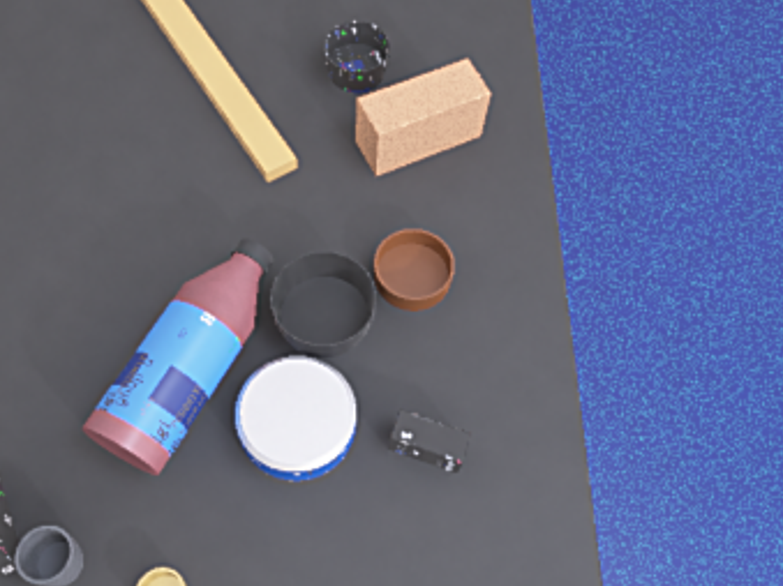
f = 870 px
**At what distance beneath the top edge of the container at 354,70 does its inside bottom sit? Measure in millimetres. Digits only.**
25

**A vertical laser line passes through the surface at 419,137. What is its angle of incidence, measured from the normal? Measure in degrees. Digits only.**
90

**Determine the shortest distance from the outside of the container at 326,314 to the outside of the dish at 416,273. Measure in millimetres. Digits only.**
9

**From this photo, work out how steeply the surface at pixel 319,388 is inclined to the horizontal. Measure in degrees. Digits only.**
0

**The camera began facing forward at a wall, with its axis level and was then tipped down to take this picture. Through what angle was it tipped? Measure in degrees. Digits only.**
64

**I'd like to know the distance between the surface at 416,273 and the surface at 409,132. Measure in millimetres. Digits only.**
115

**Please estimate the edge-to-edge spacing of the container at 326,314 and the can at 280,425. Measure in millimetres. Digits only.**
8

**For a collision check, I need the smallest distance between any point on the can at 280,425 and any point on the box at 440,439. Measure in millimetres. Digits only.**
26

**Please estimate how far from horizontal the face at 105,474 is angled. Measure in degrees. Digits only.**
0

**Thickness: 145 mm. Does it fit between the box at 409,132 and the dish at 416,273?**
No

